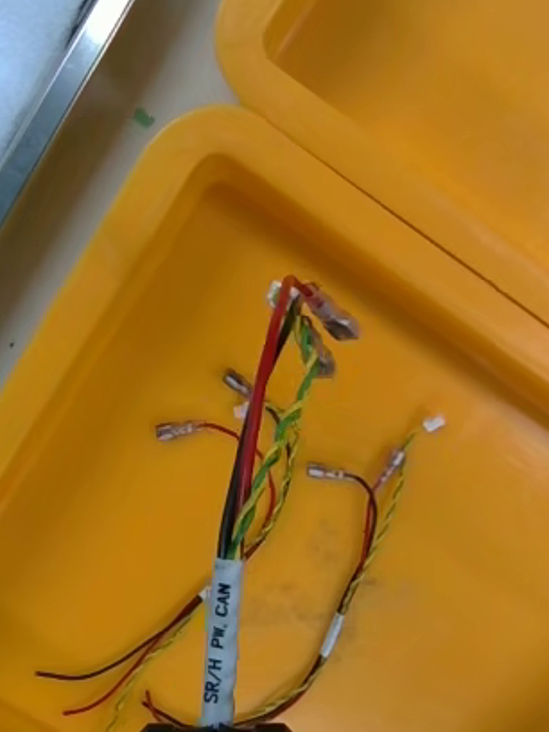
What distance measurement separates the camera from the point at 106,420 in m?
0.308

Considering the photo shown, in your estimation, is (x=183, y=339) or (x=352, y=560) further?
(x=352, y=560)

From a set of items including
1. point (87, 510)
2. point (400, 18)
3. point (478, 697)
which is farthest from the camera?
point (478, 697)

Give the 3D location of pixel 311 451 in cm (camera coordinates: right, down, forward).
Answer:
(1.6, 3.8, 31.6)

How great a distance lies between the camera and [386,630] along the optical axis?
0.337 m

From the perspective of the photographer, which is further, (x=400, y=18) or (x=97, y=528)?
(x=97, y=528)

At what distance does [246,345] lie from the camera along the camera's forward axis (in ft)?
1.004

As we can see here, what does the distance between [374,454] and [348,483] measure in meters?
0.017

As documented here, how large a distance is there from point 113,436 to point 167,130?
141mm

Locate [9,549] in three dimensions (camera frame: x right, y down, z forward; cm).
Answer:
(-12.3, 8.6, 31.7)

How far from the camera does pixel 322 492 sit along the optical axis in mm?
321

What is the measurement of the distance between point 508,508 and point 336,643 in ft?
0.338

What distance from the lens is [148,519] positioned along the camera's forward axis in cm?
31.8

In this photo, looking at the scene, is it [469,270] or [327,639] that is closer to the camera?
[469,270]

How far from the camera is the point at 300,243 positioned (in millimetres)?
298

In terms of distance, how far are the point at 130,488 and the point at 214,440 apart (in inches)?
1.76

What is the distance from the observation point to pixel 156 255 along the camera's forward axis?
0.298 metres

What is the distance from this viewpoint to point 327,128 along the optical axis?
0.754ft

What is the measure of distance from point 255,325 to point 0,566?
16.4 cm

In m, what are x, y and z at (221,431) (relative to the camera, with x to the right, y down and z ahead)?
(-0.024, 0.029, 0.312)

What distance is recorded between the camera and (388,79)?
0.952 ft

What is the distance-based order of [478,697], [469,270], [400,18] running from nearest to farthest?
[469,270], [400,18], [478,697]

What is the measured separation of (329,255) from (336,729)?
23.2cm
